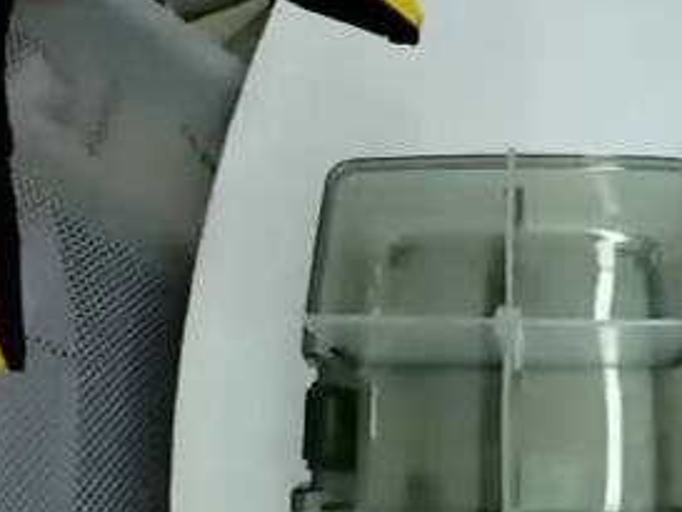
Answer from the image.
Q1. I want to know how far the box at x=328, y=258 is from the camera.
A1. About 158 millimeters.

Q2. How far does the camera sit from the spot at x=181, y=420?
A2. About 205 millimeters.

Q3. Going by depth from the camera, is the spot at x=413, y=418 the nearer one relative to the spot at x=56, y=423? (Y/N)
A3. Y.

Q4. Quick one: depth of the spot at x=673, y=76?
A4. About 193 millimeters.

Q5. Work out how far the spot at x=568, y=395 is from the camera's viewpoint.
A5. About 156 millimeters.

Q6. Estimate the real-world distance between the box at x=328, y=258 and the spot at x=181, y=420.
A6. About 102 millimeters.

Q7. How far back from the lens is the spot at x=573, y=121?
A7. About 199 millimeters.

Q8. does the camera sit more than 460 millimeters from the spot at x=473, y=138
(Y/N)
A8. N.

